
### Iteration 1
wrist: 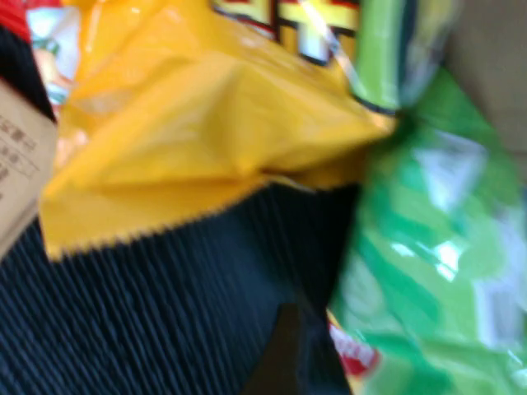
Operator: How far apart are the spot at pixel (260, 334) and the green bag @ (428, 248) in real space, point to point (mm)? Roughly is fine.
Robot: 94
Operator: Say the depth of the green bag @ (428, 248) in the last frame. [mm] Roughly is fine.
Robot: 157
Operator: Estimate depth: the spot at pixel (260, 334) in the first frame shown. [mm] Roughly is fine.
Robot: 222

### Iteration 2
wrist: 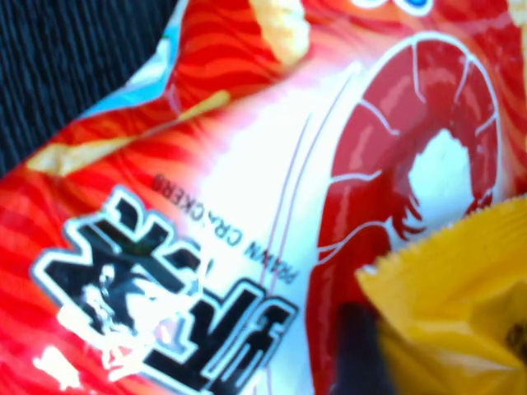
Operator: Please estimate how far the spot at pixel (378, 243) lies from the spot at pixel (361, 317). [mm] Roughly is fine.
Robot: 20
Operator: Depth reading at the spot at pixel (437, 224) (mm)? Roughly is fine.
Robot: 127

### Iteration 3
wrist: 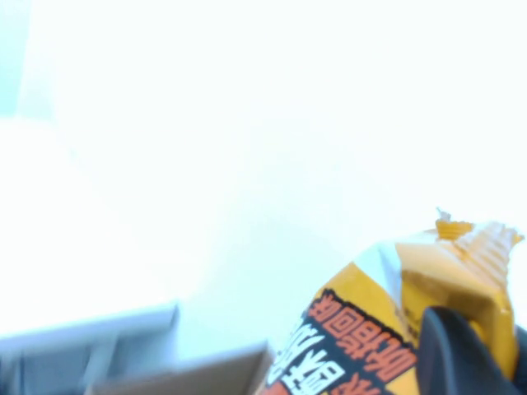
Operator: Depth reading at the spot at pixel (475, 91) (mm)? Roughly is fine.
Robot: 394
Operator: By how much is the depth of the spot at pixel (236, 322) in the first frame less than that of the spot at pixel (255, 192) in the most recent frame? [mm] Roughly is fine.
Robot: 386
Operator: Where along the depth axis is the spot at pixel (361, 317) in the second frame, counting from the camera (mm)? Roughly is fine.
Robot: 106
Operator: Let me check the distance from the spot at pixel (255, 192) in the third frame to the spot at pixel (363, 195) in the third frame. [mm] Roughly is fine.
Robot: 163
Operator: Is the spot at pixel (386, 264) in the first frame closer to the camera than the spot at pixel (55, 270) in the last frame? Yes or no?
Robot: yes
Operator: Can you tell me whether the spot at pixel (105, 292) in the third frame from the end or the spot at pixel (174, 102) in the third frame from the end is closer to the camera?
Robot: spot at pixel (174, 102) in the third frame from the end
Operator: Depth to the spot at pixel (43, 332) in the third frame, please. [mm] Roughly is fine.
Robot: 611
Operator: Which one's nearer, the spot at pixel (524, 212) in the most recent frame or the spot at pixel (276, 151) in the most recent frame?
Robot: spot at pixel (524, 212) in the most recent frame
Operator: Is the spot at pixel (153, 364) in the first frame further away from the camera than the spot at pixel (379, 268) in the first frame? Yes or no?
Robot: yes
